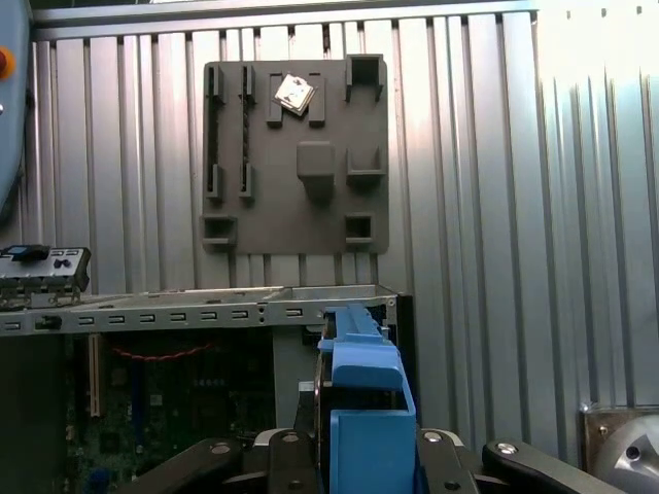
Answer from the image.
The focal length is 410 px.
Operator: If the gripper fingers can only open to 6 cm, is the small chip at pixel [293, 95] too wide to fit between them?
A. No B. Yes
Robot: A
Operator: Tell me the move, in the camera's own directions (left/right, up/down, forward/back), that brings the grey holder plate at pixel [282, 167] to where the small chip at pixel [293, 95] is.
A. 1.3 cm right, 7.7 cm up, 0.9 cm back B. 1.3 cm right, 7.7 cm down, 0.9 cm back
Robot: A
